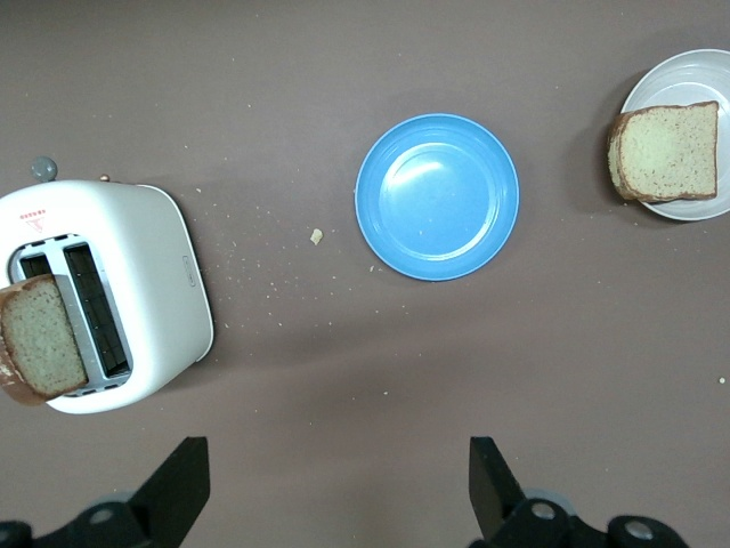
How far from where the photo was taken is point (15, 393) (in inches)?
13.97

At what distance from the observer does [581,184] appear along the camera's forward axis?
0.554 m

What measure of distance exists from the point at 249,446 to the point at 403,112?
48.2 centimetres

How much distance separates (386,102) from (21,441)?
661 millimetres

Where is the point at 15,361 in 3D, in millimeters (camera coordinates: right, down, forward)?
(-282, 66, 350)

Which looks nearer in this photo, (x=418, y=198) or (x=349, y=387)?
(x=418, y=198)

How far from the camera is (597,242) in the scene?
0.564 metres

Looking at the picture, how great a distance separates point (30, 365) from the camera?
362mm

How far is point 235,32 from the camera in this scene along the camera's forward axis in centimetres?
52.7

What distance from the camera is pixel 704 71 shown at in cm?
53.0

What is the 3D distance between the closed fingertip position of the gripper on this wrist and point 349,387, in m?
0.432

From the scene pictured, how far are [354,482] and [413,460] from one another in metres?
0.087

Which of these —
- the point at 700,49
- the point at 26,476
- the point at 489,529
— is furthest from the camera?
the point at 26,476

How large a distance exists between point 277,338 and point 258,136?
0.841 ft

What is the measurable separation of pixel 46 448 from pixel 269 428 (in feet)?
1.008

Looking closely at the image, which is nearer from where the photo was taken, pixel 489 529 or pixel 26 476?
pixel 489 529

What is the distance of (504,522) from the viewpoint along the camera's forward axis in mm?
103

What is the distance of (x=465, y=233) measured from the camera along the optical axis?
0.552 metres

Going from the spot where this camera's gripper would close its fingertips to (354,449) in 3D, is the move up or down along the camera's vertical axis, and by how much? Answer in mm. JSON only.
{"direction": "down", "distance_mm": 169}

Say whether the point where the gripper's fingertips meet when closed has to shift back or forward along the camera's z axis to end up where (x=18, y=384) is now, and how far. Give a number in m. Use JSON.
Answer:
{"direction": "forward", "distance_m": 0.188}

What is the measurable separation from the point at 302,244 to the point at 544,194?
312 millimetres

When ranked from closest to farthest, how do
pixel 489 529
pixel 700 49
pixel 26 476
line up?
pixel 489 529
pixel 700 49
pixel 26 476

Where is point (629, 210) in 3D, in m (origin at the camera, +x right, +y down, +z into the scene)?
(0.332, -0.087, 0.559)

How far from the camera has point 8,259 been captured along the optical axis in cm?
40.1

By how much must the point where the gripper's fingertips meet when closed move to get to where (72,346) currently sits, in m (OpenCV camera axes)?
(-0.268, 0.002, 0.248)

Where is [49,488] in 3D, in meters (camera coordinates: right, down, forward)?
(-0.440, 0.289, 0.605)

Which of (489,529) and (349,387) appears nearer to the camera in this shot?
(489,529)
